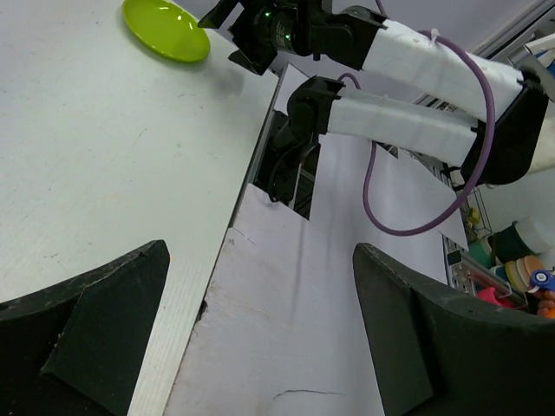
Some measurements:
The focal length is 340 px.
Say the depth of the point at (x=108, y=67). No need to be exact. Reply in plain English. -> The point at (x=108, y=67) sits 48 centimeters from the camera.
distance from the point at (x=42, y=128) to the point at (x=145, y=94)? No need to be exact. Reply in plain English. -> The point at (x=42, y=128) and the point at (x=145, y=94) are 16 centimeters apart.
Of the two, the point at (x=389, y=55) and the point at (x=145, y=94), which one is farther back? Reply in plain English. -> Checking the point at (x=389, y=55) against the point at (x=145, y=94), the farther from the camera turns out to be the point at (x=145, y=94).
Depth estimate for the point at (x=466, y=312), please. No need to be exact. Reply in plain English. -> The camera's distance to the point at (x=466, y=312) comes out to 7 centimeters.
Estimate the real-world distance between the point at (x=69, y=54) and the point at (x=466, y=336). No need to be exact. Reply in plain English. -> Measured point to point, the point at (x=69, y=54) and the point at (x=466, y=336) are 55 centimeters apart.
